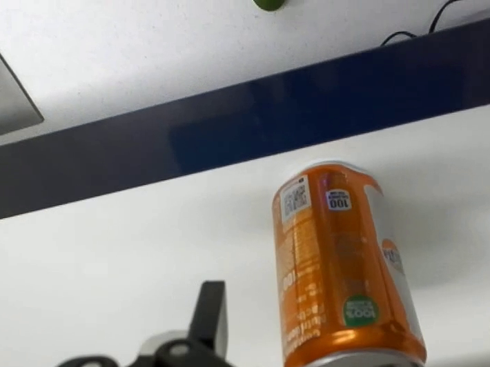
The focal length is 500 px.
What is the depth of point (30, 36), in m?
0.844
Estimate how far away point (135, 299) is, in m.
0.313
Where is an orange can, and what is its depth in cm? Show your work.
Position in the image: (341, 267)
Edge pixels: (278, 290), (406, 281)
Apparent size = √((406 - 278)² + (290 - 281)²) = 128 px
Actual size ≈ 5.5 cm
Distance = focal length · actual size / apparent size = 500 · 5.5 / 128 = 21.5 cm
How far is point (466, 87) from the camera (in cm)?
24.0
